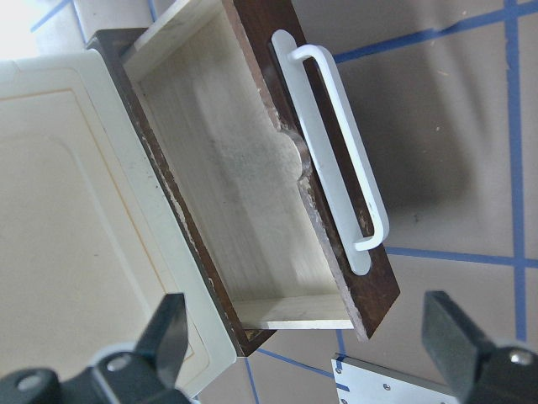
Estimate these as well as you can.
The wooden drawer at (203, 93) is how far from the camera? Estimated at 407 mm.
